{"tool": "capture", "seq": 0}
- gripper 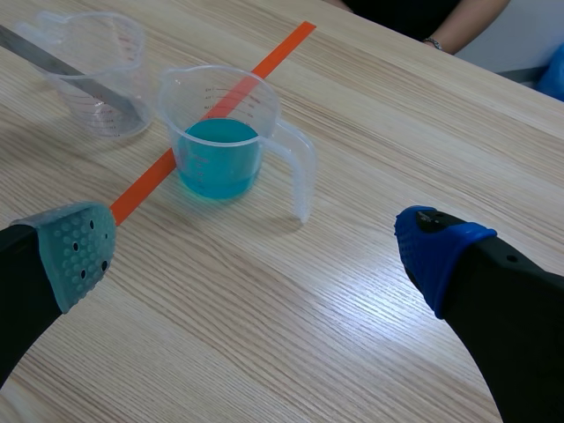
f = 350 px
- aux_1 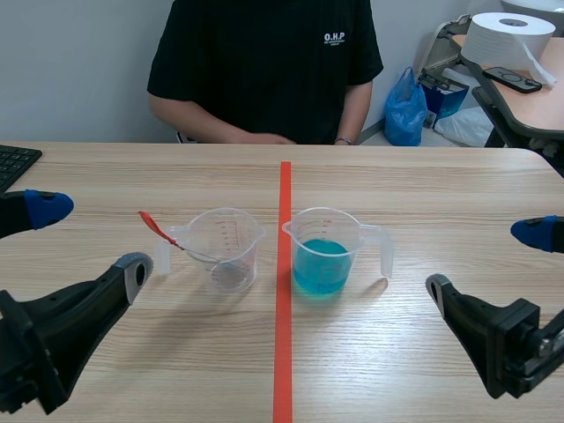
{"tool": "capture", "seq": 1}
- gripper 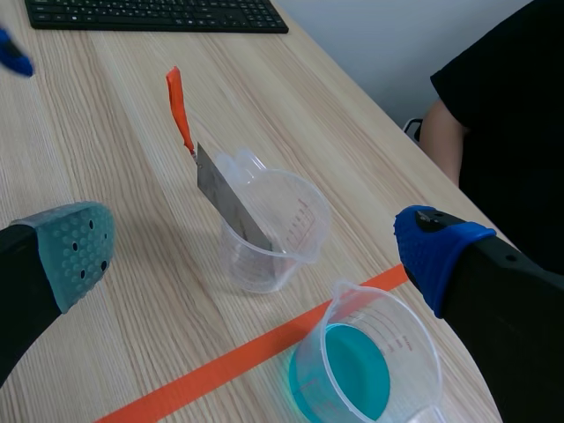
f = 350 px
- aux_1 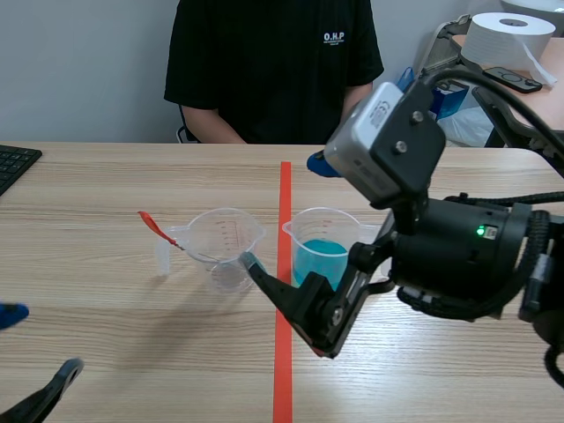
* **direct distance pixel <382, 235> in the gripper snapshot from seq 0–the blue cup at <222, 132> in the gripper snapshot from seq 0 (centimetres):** 18.0
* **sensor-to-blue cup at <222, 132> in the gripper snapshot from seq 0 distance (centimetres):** 32.6
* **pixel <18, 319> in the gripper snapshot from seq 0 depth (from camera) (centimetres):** 8.1
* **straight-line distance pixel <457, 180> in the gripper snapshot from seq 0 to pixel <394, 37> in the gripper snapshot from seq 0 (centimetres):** 24.5
